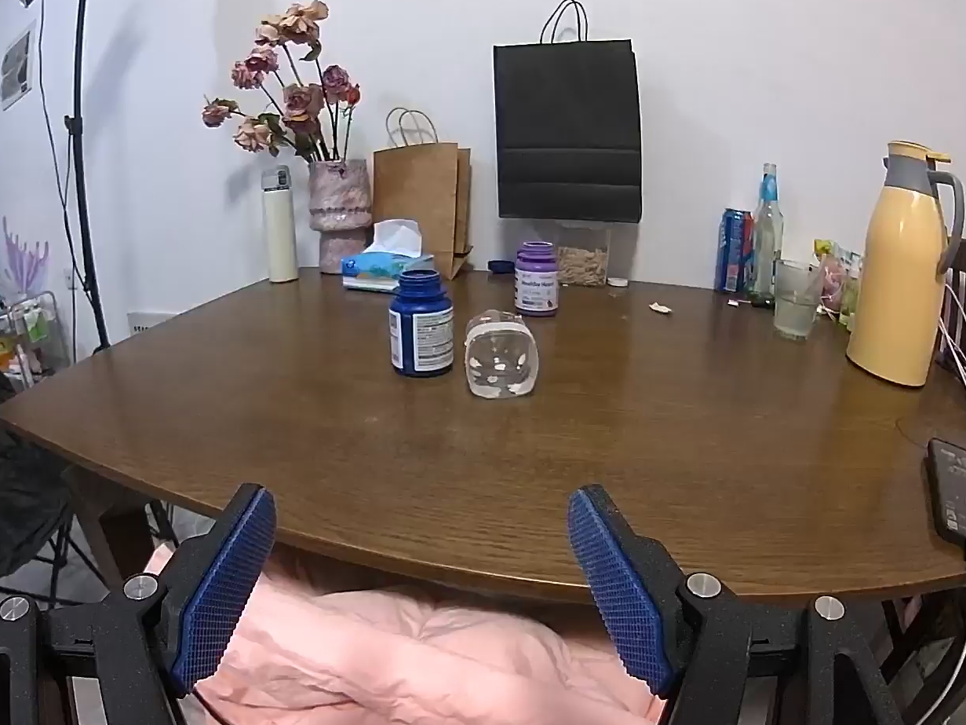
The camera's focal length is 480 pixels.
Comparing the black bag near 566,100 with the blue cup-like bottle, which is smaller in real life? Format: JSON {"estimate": "blue cup-like bottle"}
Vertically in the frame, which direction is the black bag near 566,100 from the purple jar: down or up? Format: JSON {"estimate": "up"}
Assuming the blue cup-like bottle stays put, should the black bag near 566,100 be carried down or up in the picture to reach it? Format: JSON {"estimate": "down"}
